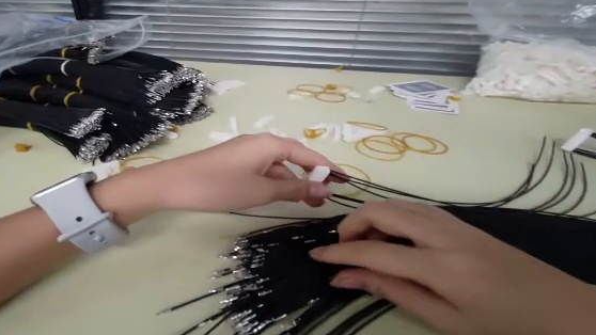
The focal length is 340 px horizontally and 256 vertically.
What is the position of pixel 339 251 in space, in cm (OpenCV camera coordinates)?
(2.0, 5.8, 20.5)

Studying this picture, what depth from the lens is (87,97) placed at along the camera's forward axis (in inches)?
13.33

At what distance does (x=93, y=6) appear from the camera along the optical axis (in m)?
0.533

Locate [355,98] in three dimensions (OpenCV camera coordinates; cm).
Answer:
(7.9, -12.9, 48.2)

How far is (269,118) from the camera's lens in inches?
15.21

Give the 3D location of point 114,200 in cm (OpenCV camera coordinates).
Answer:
(-9.1, 2.3, 16.0)

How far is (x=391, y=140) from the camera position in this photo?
381 millimetres

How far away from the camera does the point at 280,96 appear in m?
0.457

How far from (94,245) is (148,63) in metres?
0.305

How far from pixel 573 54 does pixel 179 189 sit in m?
0.561

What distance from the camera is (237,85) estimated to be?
480 millimetres

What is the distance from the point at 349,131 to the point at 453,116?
16.4cm

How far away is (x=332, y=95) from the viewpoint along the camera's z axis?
486mm

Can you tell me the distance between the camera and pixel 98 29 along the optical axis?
1.178 feet

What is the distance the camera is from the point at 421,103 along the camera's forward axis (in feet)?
1.597
